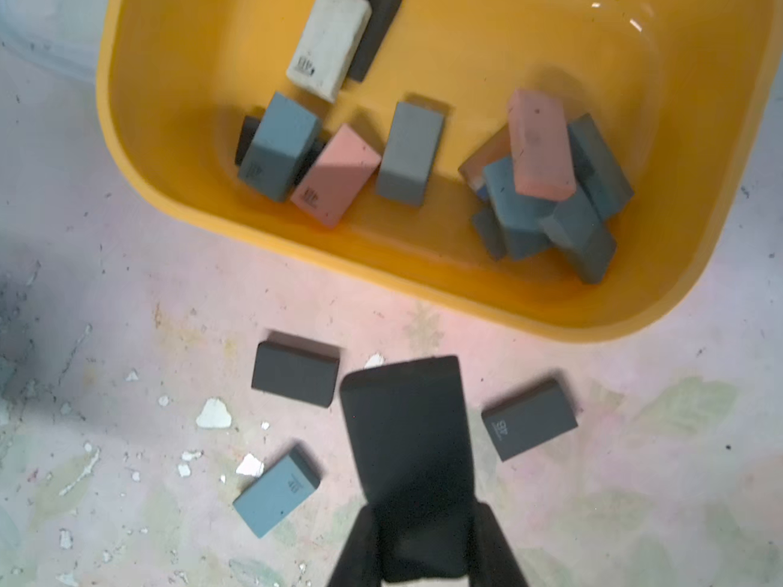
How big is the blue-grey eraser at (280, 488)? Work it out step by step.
Real span ~ 4.7 cm
Endpoints: (244, 520), (310, 464)
Span in the image = sqrt((310 - 244)**2 + (520 - 464)**2) = 87 px
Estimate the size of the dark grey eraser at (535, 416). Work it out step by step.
Real span ~ 4.5 cm
Endpoints: (491, 438), (568, 400)
Span in the image = sqrt((568 - 491)**2 + (438 - 400)**2) = 86 px
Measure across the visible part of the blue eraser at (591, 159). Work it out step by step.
Real span ~ 4.5 cm
Endpoints: (570, 122), (620, 210)
Span in the image = sqrt((620 - 570)**2 + (210 - 122)**2) = 101 px
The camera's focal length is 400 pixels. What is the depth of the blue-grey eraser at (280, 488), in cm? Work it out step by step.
Distance from the camera = focal length * real span / span in the image = 400 * 4.7 / 87 = 21.6 cm
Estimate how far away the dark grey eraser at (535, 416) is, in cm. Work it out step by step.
Distance from the camera = focal length * real span / span in the image = 400 * 4.5 / 86 = 20.9 cm
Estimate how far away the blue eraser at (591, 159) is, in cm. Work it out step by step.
Distance from the camera = focal length * real span / span in the image = 400 * 4.5 / 101 = 17.8 cm
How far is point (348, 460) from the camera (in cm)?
23.2
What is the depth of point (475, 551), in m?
0.08
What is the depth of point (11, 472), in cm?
25.0
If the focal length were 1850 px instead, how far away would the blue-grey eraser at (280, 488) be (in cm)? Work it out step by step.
Distance from the camera = focal length * real span / span in the image = 1850 * 4.7 / 87 = 99.9 cm
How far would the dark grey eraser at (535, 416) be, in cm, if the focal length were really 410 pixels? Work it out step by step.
Distance from the camera = focal length * real span / span in the image = 410 * 4.5 / 86 = 21.5 cm
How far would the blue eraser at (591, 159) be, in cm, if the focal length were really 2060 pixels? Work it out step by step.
Distance from the camera = focal length * real span / span in the image = 2060 * 4.5 / 101 = 91.8 cm
